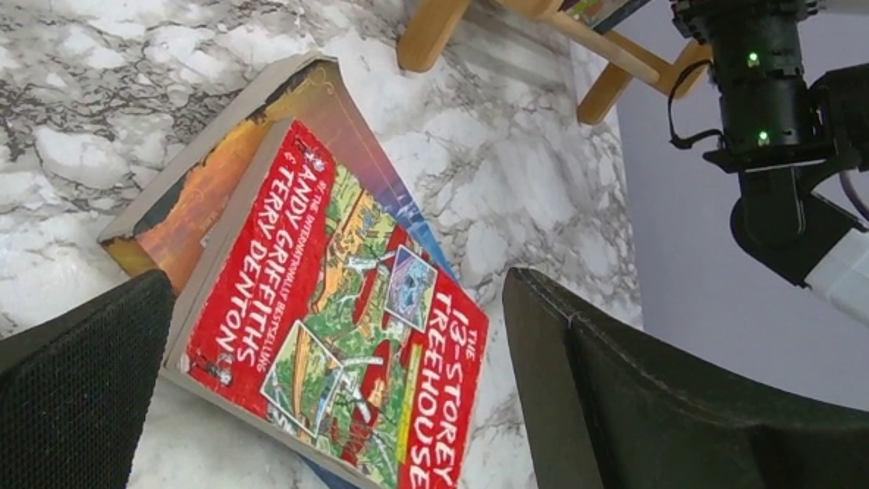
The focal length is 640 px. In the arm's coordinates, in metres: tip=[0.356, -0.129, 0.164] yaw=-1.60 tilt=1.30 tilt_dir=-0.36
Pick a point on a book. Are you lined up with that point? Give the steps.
Book: pixel (328, 345)
Where the gripper would land if lowered vertically: (43, 320)
Gap right in the picture ≈ 0.113 m
Gap up in the picture ≈ -0.008 m
Picture right, in the arm's axes = (cos(yaw), sin(yaw)) = (cos(-1.60), sin(-1.60)) = (-0.029, -1.000)
Picture up, in the arm's axes = (-sin(yaw), cos(yaw)) = (1.000, -0.029)
Move = gap right · picture right + gap up · picture up = 0.113 · (-0.029, -1.000) + (-0.008) · (1.000, -0.029) = (-0.011, -0.113) m
Goal = tip + move = (0.356, -0.129) + (-0.011, -0.113) = (0.345, -0.242) m
Distance to move = √((-0.011)² + (-0.113)²) = 0.114 m
Lined up (within 0.02 m)? 0.114 ≥ 0.02, so no
